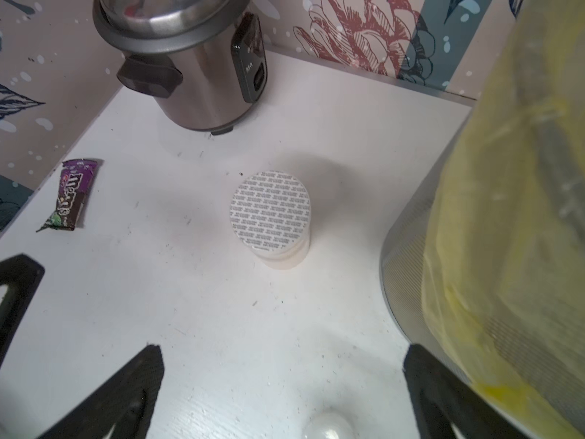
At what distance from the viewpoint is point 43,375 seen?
31.9 centimetres

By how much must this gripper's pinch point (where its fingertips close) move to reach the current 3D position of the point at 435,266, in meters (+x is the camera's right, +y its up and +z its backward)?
(0.088, 0.023, -0.055)

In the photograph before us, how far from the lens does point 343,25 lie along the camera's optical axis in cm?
44.6

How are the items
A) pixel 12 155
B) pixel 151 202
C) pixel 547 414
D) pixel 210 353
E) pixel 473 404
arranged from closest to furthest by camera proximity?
pixel 473 404
pixel 547 414
pixel 210 353
pixel 151 202
pixel 12 155

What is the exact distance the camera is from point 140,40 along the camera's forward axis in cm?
26.8

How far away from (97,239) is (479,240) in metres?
0.48

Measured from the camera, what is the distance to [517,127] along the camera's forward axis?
0.09 metres

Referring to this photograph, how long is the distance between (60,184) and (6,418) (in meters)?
0.31

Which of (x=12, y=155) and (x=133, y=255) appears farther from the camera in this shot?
(x=12, y=155)

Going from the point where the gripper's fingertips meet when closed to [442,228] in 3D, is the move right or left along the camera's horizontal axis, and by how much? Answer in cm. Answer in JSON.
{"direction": "right", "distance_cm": 8.1}

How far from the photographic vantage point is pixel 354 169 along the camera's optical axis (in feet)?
1.30

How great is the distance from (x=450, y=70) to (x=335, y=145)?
23.9 cm

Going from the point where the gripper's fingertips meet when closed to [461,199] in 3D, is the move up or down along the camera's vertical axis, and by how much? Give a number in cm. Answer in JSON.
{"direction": "up", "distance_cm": 5.8}

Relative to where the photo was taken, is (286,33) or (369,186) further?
(286,33)

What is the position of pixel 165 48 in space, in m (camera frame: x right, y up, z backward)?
(-0.144, 0.179, -0.269)

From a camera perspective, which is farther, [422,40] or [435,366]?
[422,40]

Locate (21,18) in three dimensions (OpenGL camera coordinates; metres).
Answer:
(-0.437, 0.302, -0.375)

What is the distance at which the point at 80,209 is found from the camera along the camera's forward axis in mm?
387

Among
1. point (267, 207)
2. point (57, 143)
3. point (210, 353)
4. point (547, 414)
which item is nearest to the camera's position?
point (547, 414)

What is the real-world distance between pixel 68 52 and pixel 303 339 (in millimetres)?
631

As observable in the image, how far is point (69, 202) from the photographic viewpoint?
0.38 meters

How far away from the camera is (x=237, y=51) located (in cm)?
31.3

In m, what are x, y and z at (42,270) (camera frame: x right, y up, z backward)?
(-0.138, -0.026, -0.130)

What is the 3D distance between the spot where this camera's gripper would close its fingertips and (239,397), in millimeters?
265

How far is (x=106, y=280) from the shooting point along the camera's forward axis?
35.7cm

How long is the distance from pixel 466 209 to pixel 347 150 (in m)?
0.31

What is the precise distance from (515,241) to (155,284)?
39.0 cm
